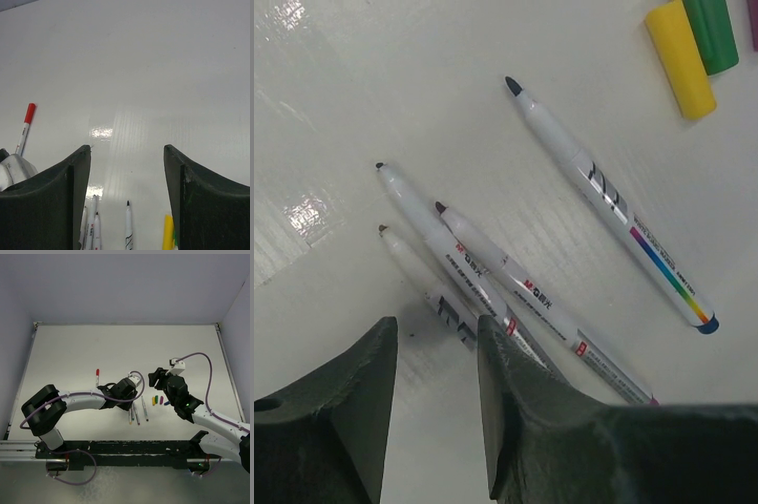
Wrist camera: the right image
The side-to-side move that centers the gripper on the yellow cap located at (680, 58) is 8.6 cm right.
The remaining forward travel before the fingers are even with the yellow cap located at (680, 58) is 6.4 cm.
